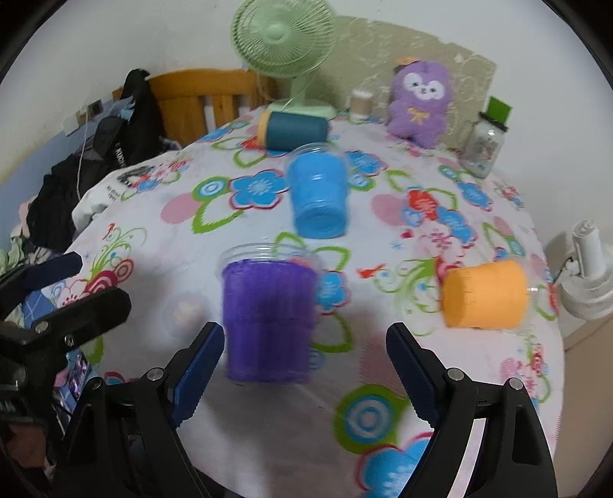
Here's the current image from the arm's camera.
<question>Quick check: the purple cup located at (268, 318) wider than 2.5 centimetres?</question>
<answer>Yes</answer>
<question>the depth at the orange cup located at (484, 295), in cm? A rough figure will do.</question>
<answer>15</answer>
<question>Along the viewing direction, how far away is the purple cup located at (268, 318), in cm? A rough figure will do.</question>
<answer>13</answer>
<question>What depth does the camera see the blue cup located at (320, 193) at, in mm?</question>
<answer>208</answer>
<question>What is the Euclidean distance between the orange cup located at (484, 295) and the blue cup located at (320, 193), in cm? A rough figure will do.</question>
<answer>17</answer>
